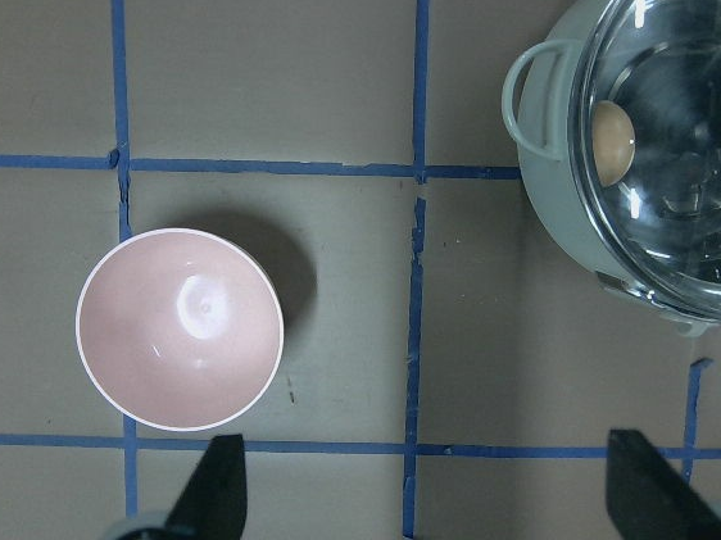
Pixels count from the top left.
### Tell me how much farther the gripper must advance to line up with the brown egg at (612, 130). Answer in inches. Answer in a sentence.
The axial distance from the jaws to the brown egg at (612, 130) is 10.0 in.

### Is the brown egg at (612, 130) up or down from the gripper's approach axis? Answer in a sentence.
In the end effector's frame, pointing straight at the brown egg at (612, 130) requires the gripper to move up.

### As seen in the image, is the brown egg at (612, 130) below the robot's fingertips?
No.

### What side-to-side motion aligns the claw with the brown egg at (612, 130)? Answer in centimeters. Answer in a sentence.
Relative to the jaws, the side-to-side position of the brown egg at (612, 130) is 14.5 cm to the right.

